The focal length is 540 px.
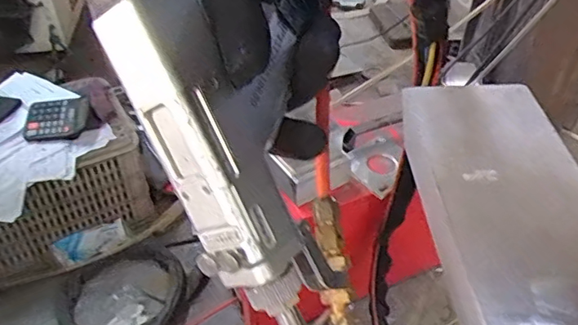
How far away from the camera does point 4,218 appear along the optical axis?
1209mm

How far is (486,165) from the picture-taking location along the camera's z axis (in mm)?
546

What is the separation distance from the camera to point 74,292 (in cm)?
127.9

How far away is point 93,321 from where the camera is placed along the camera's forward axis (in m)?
1.211

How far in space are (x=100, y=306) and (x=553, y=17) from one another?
1.203 meters

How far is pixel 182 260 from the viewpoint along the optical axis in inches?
52.78

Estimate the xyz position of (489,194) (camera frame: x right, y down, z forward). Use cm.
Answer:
(19.1, 3.1, 51.7)

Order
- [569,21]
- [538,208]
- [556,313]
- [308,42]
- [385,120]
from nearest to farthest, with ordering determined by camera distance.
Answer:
[308,42] → [556,313] → [538,208] → [385,120] → [569,21]

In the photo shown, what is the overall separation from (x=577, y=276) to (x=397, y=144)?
0.655m

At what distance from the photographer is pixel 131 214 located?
1.400 meters

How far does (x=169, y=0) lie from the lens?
23.4cm

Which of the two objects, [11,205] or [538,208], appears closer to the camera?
[538,208]

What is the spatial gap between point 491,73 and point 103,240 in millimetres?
1008

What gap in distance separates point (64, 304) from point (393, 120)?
2.816 ft

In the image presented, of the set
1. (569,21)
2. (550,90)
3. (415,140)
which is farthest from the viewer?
(550,90)

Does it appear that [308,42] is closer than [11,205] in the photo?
Yes

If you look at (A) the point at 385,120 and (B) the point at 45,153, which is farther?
(B) the point at 45,153

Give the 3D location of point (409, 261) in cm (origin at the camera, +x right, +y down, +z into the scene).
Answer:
(26.3, 21.7, 118.3)

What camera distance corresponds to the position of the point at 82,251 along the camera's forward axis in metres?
1.322

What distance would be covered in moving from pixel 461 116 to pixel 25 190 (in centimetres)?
99.9

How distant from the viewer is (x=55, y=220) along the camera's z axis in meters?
1.310

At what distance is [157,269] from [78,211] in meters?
0.240

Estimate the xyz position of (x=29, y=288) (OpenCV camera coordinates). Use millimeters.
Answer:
(-605, 294, 1263)
